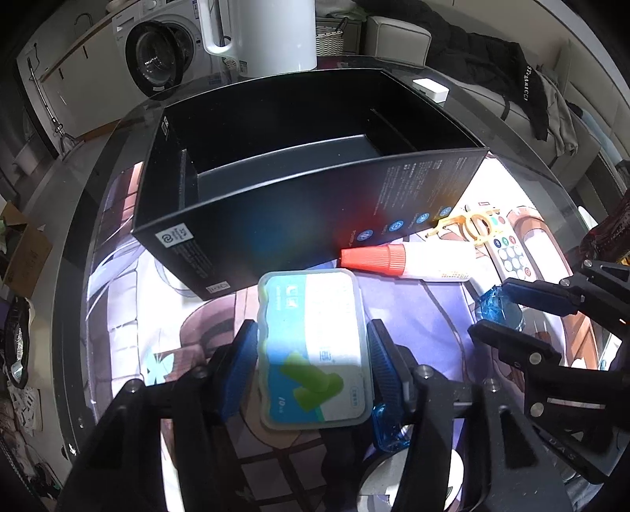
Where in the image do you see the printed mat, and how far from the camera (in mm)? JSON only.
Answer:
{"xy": [417, 311], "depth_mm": 132}

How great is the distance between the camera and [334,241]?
0.416 ft

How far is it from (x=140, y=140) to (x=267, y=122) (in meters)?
0.252

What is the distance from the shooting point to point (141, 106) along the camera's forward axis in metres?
0.314

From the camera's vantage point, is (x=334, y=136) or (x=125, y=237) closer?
(x=125, y=237)

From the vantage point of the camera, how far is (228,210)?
8.1cm

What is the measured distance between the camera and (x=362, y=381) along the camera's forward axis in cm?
9.9

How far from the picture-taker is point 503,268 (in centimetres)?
13.9

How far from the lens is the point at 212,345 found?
121 millimetres

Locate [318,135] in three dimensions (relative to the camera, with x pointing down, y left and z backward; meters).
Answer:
(-0.109, -0.004, -0.189)

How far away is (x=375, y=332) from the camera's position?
4.10 inches

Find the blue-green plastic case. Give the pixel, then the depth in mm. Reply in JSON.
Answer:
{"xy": [315, 346], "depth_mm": 105}

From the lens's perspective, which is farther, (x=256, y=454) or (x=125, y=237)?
(x=125, y=237)

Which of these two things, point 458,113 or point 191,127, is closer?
point 191,127

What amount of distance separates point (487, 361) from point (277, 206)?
0.151 metres

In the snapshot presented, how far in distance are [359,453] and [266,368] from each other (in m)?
0.068

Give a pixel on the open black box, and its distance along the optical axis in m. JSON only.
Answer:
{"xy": [315, 173], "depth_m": 0.081}

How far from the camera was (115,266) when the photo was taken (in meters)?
0.143

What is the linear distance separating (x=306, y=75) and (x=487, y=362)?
229 mm

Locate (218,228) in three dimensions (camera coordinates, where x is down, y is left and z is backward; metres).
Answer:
(-0.013, 0.036, -0.086)
